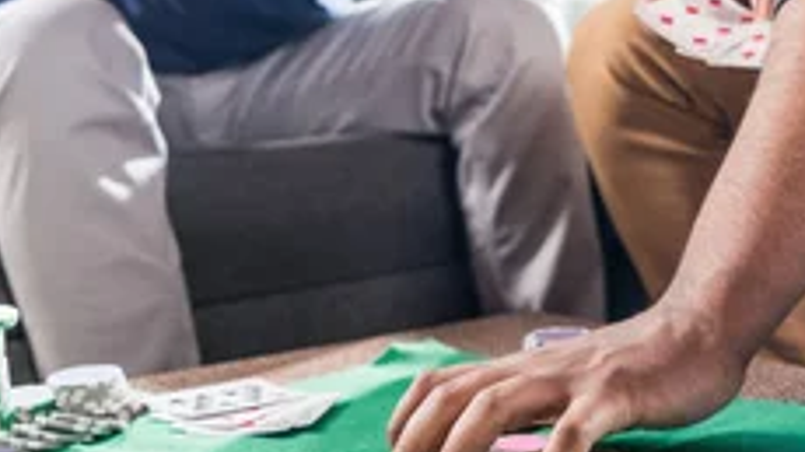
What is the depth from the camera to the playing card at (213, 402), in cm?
107.0
